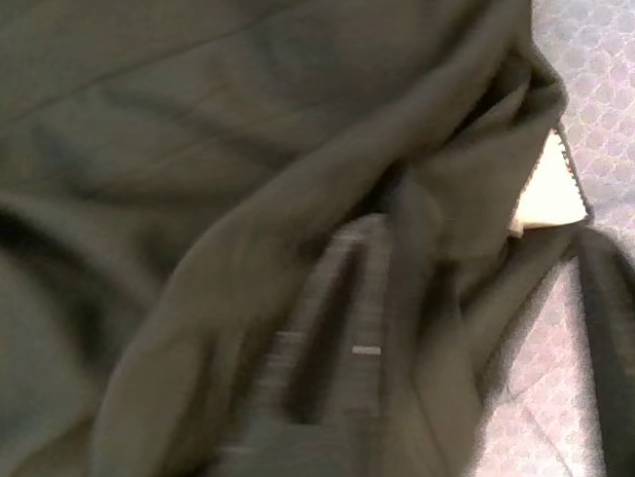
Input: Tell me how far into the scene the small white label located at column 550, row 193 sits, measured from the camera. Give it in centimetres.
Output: Approximately 17.7 cm.
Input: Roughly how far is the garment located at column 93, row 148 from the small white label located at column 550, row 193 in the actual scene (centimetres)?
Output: Approximately 12.3 cm.
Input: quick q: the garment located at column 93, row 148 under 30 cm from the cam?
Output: Yes.
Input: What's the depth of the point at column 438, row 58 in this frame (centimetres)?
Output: Approximately 15.5 cm.
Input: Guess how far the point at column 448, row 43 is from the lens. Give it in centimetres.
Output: Approximately 15.4 cm.
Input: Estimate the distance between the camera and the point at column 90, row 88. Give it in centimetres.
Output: Approximately 16.3 cm.
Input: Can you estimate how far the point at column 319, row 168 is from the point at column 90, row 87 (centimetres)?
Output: Approximately 5.8 cm.
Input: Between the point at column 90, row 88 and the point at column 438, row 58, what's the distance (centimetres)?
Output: Approximately 8.4 cm.
